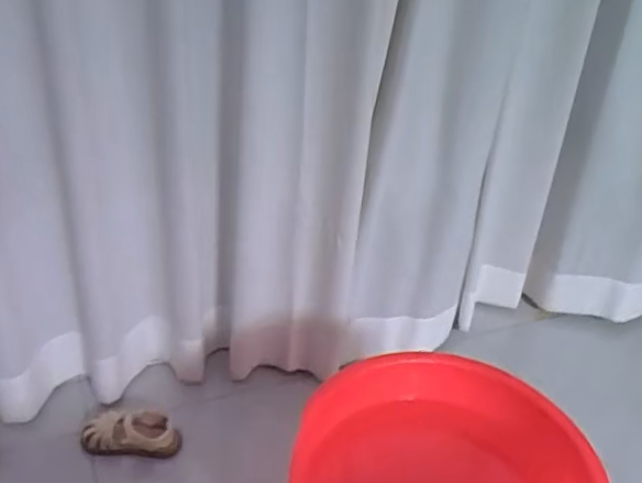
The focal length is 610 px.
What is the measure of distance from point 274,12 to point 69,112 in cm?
43.9

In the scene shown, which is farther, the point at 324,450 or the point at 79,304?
the point at 79,304

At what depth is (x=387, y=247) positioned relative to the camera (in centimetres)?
114.6

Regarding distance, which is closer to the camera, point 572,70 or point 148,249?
point 148,249

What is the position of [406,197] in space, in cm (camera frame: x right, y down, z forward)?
(15.4, -7.9, 110.7)

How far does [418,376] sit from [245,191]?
37.8 cm

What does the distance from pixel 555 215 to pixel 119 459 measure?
1032mm

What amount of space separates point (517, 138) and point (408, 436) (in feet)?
2.12

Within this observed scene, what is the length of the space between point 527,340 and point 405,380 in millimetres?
639

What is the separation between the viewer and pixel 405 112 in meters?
1.01

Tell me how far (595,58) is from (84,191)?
101.0 centimetres

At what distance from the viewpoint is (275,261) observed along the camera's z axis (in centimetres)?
107.9

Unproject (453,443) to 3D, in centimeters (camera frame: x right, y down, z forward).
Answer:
(17.6, 26.9, 81.5)

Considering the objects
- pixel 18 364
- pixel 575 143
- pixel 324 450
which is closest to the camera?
pixel 324 450

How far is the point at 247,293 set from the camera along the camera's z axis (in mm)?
1126

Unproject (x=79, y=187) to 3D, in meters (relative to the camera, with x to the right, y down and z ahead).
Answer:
(-0.365, -0.082, 0.929)

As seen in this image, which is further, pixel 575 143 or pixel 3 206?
pixel 575 143

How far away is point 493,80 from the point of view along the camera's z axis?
109.8 centimetres

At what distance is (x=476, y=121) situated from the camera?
1.11 m

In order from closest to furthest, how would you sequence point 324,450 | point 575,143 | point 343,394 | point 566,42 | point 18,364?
point 343,394 < point 324,450 < point 18,364 < point 566,42 < point 575,143

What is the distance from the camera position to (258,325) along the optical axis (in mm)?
1121

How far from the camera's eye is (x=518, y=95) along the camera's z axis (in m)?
1.15

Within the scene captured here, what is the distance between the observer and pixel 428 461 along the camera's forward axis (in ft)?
2.73
